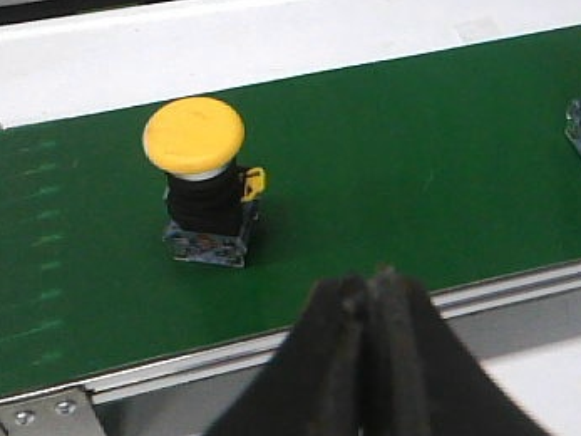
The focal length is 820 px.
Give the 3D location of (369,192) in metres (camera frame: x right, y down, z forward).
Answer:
(0.037, -0.012, 0.387)

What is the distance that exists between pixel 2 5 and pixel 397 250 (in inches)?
14.40

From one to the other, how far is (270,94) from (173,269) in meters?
0.115

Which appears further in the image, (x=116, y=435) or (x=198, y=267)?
(x=116, y=435)

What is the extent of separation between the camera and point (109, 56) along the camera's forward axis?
1.835 feet

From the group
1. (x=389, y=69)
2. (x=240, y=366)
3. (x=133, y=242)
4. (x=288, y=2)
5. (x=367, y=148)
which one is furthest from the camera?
(x=288, y=2)

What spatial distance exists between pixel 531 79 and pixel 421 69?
0.059 m

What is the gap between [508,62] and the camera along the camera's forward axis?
43.5 cm

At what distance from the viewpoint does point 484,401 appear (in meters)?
0.079

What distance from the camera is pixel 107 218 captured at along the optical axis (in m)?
0.386

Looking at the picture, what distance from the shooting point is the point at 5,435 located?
1.135ft

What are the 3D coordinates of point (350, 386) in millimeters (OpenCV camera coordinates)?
(6, 17, 85)

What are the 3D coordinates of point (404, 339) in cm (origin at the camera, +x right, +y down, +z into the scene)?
(1.3, 1.3, 9.2)

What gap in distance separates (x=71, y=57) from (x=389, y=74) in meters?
0.236

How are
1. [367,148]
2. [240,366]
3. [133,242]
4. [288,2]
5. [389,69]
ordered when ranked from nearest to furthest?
[240,366]
[133,242]
[367,148]
[389,69]
[288,2]

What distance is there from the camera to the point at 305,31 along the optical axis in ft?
1.857

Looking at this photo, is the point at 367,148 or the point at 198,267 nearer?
the point at 198,267

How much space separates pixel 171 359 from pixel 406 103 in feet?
0.578

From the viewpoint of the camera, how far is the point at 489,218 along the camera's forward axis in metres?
0.372

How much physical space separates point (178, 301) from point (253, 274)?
0.033m

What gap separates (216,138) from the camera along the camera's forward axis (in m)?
0.318

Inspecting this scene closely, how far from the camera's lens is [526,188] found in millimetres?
381
